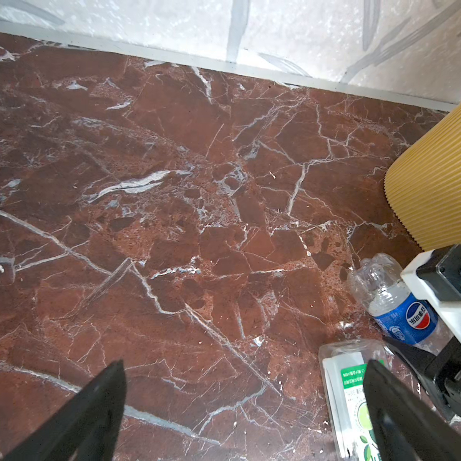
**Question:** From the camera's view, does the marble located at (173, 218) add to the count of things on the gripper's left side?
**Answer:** Yes

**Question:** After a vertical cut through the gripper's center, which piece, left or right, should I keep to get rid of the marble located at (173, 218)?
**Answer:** Right

